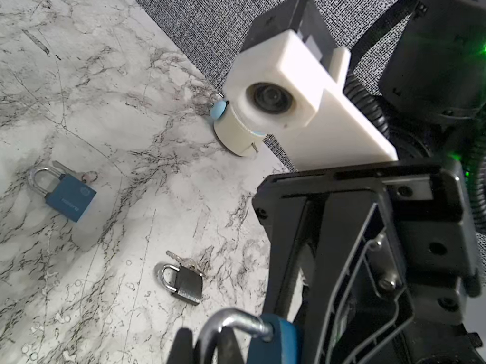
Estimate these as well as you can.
Q: Which of the black padlock or the blue lock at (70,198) would come nearer the other if slid rightward in the camera's view?
A: the blue lock
Q: If a gradient fades the image to black at its bottom edge, which of the blue lock or the black padlock would be dimmed more?
A: the black padlock
Q: In an unmirrored copy of the camera image, which side of the black padlock would the blue lock appear on: right or left?
A: left
